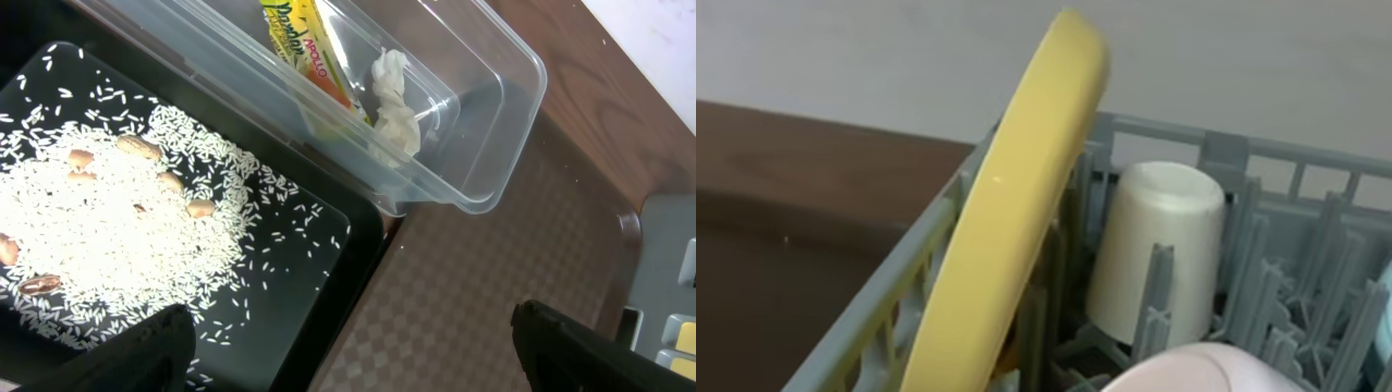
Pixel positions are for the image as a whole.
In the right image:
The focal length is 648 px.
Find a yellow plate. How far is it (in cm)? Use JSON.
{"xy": [1003, 217], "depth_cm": 17.6}
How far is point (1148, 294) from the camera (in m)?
0.324
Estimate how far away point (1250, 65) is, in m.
0.571
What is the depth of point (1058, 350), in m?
0.345
